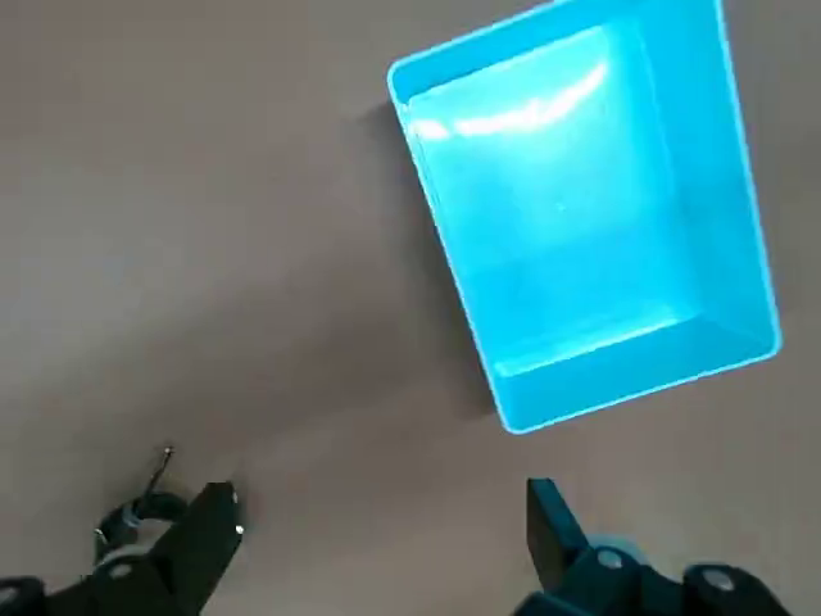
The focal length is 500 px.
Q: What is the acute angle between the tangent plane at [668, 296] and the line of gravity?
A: about 89°
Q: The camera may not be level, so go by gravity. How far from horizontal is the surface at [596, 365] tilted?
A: about 84°
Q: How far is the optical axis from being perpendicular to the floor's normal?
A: about 75°
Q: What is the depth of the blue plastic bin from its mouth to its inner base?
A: about 0.092 metres
